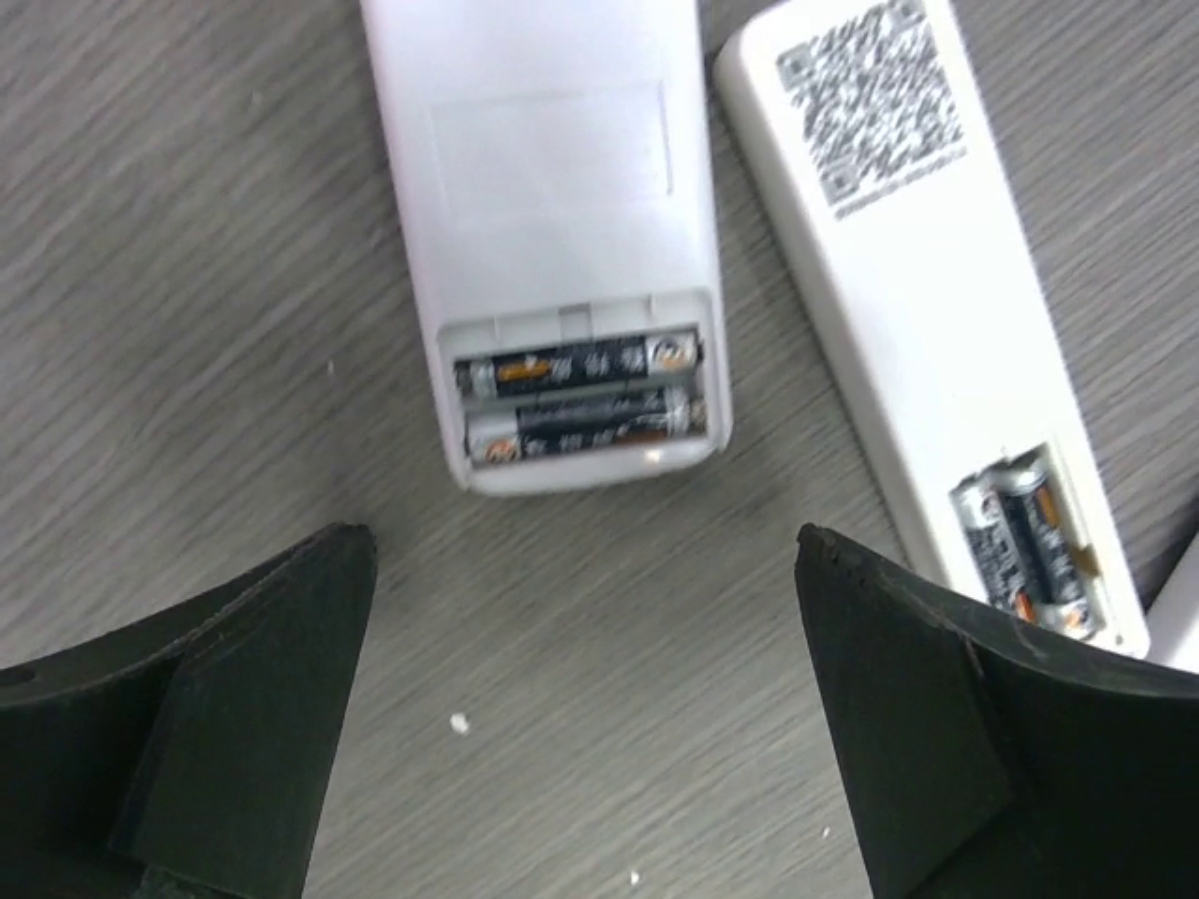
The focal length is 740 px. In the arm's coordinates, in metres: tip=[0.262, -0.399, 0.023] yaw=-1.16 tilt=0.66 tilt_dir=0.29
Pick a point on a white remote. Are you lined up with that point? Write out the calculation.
White remote: at (851, 94)
Going straight down, the gripper lands at: (581, 531)
Error right in the image ≈ 0.043 m
Error up in the image ≈ 0.081 m
Image right, in the arm's axes = (cos(yaw), sin(yaw)) = (cos(-1.16), sin(-1.16)) = (0.399, -0.917)
Image up, in the arm's axes = (-sin(yaw), cos(yaw)) = (0.917, 0.399)
Move = error right × image right + error up × image up = 0.043 × (0.399, -0.917) + 0.081 × (0.917, 0.399) = (0.091, -0.007) m
Target = tip + move = (0.262, -0.399) + (0.091, -0.007) = (0.353, -0.406) m
Length of the move = √(0.091² + (-0.007)²) = 0.091 m
Lined up (within 0.02 m)? 0.091 ≥ 0.02, so no
